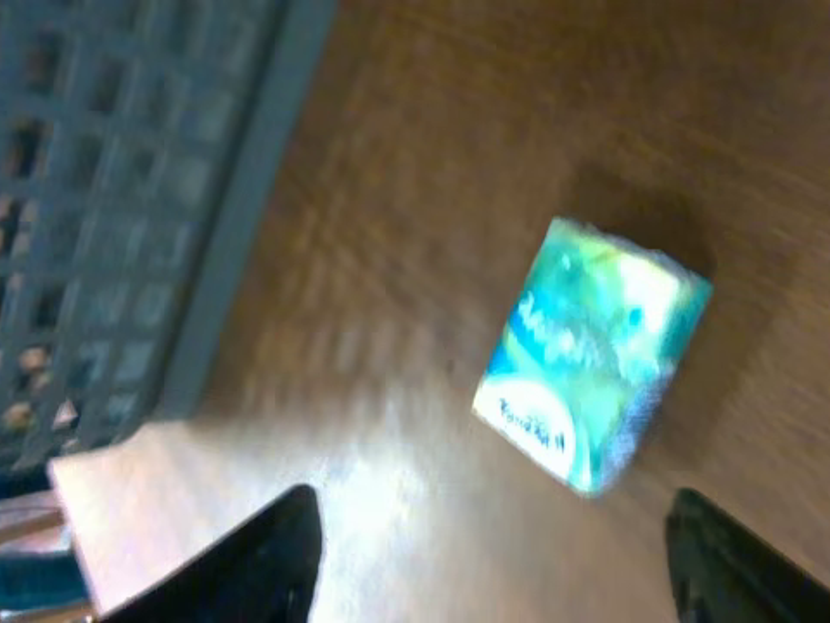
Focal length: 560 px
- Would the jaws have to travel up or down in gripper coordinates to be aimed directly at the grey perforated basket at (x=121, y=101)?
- Up
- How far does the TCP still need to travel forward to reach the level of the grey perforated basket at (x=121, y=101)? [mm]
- 201 millimeters
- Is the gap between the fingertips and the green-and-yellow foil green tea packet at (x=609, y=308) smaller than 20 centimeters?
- Yes
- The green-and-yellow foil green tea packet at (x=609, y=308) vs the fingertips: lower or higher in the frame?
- Higher
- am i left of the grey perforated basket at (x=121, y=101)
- No
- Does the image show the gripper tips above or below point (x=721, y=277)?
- Below
